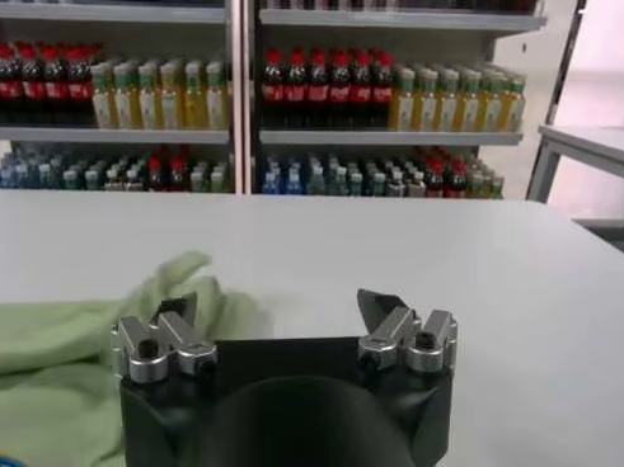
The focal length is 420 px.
Query: Point (327, 108) is less than 0.7 metres from camera, true?
Result: No
Query: Depth estimate for point (439, 37), please. Answer in metres.
Result: Roughly 1.61 metres
Query: Can you tell me whether point (528, 262) or point (92, 180) is closer to the camera?
Result: Point (528, 262)
Query: Tell me if point (38, 225) is farther away than point (362, 76).
Result: No
